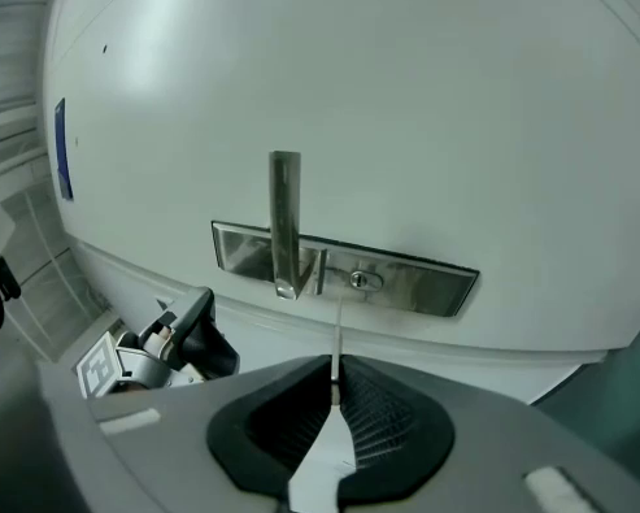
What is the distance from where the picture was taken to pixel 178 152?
8.09 inches

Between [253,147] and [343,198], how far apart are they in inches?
4.20

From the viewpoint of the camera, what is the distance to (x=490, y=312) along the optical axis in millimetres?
194

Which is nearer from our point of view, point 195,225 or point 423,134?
point 423,134

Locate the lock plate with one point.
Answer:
(418,283)

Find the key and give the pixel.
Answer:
(336, 330)

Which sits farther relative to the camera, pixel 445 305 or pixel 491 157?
pixel 445 305

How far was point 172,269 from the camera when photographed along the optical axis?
0.988 feet

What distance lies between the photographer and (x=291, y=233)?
6.22 inches

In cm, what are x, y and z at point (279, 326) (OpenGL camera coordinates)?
(-9.0, -15.3, -41.4)

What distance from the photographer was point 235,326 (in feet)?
1.548

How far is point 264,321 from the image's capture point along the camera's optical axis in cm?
41.9

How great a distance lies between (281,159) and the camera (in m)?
0.132

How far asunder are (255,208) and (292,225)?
0.274 ft

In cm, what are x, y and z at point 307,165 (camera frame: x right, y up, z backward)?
(-1.3, 8.8, -18.0)

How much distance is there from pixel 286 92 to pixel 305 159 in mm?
68

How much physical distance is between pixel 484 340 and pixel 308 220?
0.977 ft

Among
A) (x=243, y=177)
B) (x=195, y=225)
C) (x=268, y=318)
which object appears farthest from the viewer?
(x=268, y=318)

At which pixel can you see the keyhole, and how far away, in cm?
[360,281], 21.8 cm

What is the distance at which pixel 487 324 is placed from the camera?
20.2 cm
